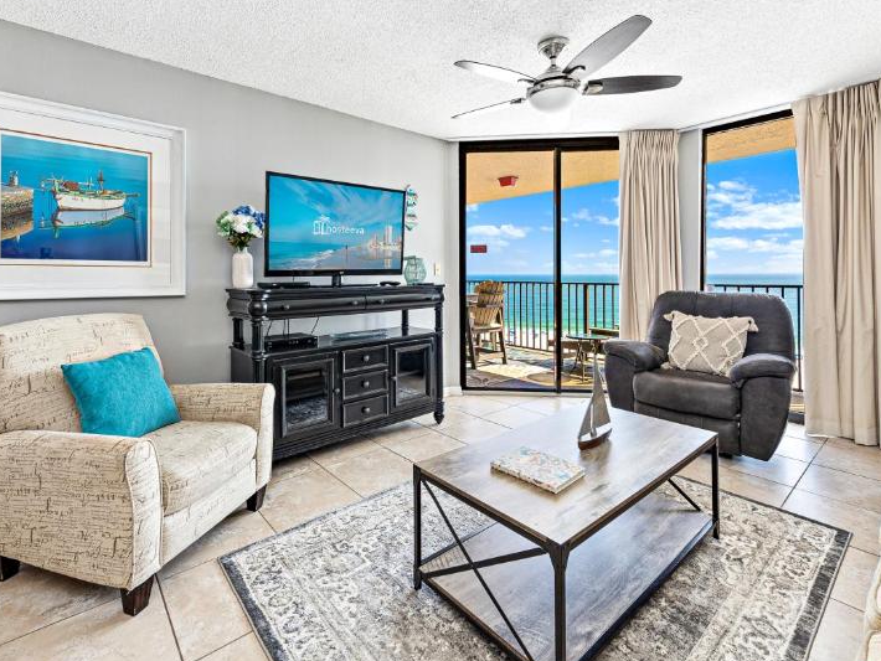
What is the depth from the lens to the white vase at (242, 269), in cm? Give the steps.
Edge pixels: (243, 249), (244, 289)
Physical span parallel to the image plane: about 24.9 cm
Apparent span = sqrt((244 - 243)^2 + (289 - 249)^2) = 40 px
Focal length: about 460 px
Distance = focal length * physical span / apparent span = 460 * 24.9 / 40 = 286.4 cm
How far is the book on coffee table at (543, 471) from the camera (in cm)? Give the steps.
Edge pixels: (502, 455), (577, 482)
Physical span parallel to the image plane: about 27.7 cm
Apparent span = sqrt((577 - 502)^2 + (482 - 455)^2) = 80 px
Distance = focal length * physical span / apparent span = 460 * 27.7 / 80 = 159.3 cm
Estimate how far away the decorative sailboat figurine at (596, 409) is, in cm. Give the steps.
Edge pixels: (597, 358), (578, 446)
Physical span parallel to the image plane: about 37.2 cm
Apparent span = sqrt((597 - 578)^2 + (446 - 358)^2) = 90 px
Distance = focal length * physical span / apparent span = 460 * 37.2 / 90 = 190.1 cm
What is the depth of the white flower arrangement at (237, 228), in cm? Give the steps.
Edge pixels: (215, 227), (264, 227)
Physical span parallel to the image plane: about 30.1 cm
Apparent span = 264 - 215 = 49 px
Distance = focal length * physical span / apparent span = 460 * 30.1 / 49 = 282.6 cm
